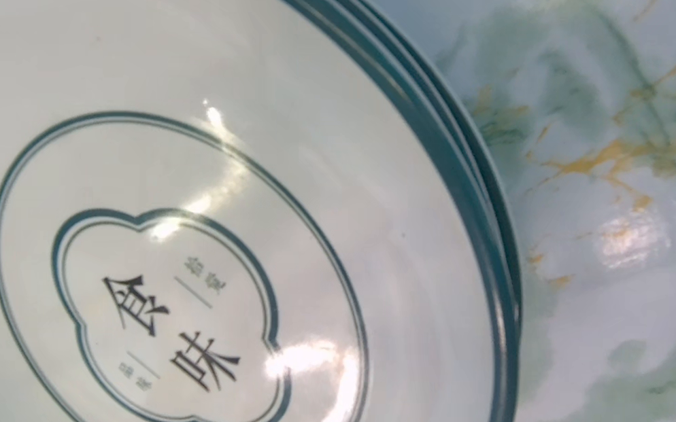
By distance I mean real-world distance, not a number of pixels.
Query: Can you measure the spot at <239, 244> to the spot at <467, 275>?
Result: 0.055 m.
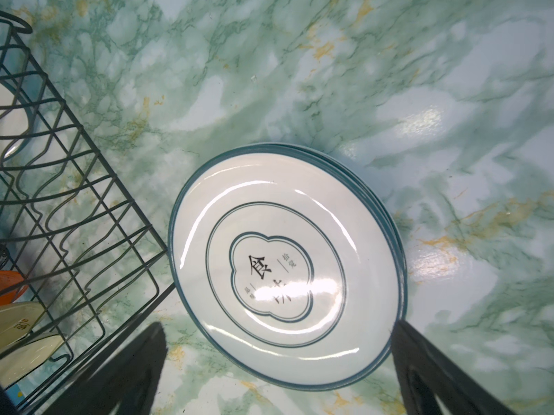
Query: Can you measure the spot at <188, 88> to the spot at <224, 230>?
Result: 0.115 m.
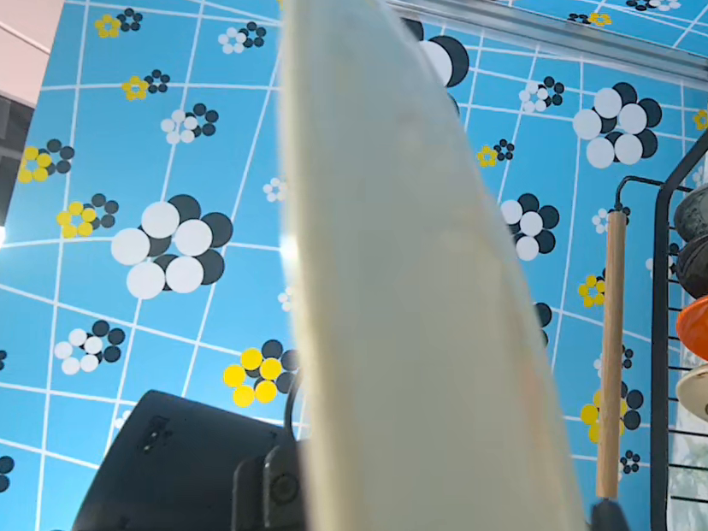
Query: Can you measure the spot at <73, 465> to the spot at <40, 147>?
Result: 0.396 m.
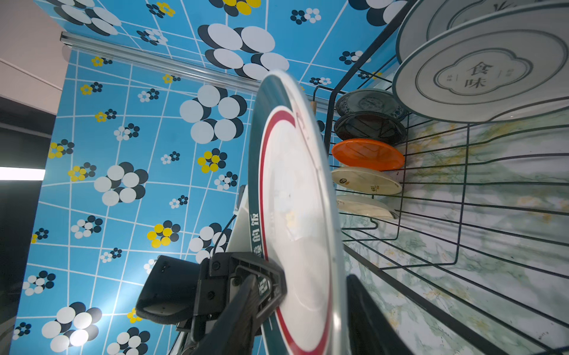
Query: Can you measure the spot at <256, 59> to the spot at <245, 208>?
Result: 0.544 m.
